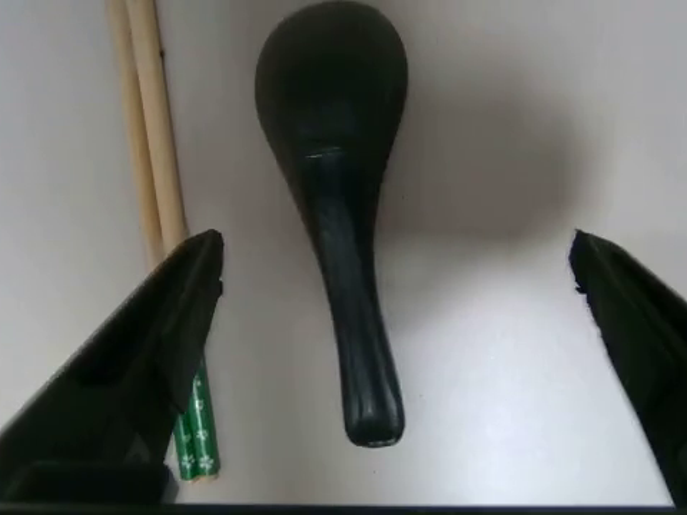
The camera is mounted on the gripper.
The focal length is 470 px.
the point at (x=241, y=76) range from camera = 0.167 meters.
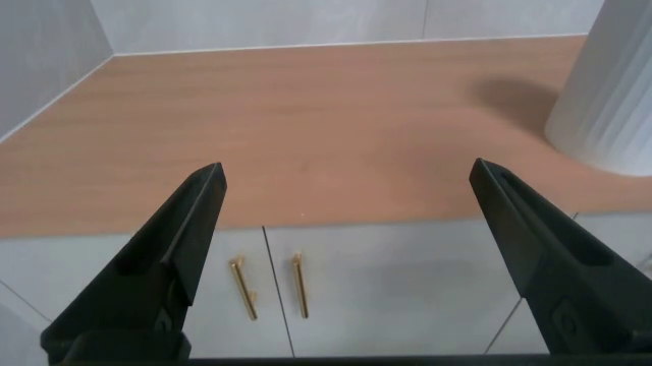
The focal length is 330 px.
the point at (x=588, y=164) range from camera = 0.434 meters.
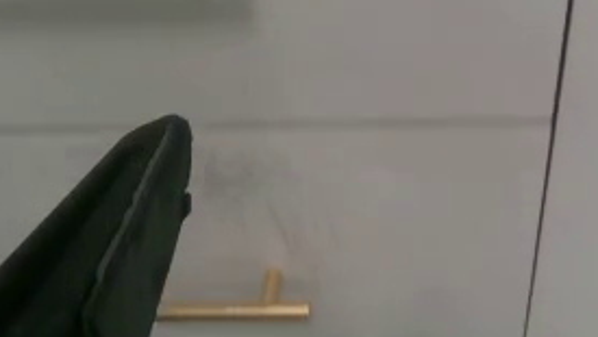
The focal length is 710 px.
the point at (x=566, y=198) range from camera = 0.379 meters.
